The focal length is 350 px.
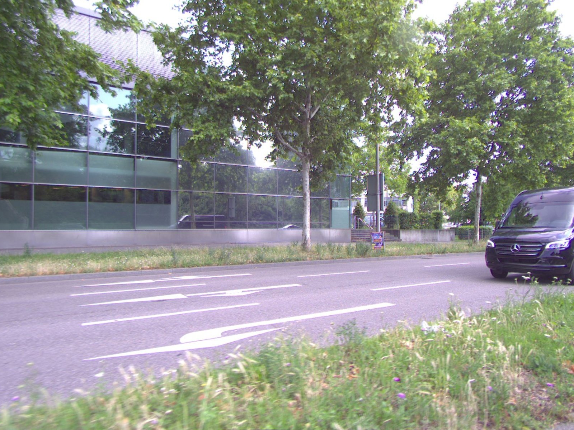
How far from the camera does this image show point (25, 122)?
1312 centimetres

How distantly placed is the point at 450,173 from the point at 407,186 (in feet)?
73.8

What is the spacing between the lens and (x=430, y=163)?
25.7 meters

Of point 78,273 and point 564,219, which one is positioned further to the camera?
point 564,219

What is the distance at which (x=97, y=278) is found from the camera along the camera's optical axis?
9.93 m

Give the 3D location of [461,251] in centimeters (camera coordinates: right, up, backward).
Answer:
(1003, -202, -2094)

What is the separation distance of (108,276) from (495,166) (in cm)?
2461

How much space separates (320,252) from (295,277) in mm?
6298

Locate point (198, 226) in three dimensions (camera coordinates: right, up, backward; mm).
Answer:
(-5998, -754, -23638)

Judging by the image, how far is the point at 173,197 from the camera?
36.3 metres

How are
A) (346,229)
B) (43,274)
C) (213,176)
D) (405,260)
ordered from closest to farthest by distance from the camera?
1. (43,274)
2. (405,260)
3. (346,229)
4. (213,176)

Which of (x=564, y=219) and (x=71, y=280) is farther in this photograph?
(x=564, y=219)

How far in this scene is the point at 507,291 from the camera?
784 cm

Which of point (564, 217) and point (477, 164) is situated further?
point (477, 164)

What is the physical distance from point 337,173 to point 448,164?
8643 millimetres

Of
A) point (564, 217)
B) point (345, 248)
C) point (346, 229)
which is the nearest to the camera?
point (564, 217)

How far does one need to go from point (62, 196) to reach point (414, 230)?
30.2m

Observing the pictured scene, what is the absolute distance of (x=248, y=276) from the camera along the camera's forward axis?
1035 cm

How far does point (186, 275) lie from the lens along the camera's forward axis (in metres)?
10.3

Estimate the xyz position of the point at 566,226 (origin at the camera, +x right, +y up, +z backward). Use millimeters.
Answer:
(7808, -305, -10295)

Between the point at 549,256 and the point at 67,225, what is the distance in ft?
71.3

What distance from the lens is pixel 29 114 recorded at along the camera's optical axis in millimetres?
12809

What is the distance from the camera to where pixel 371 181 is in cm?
5084
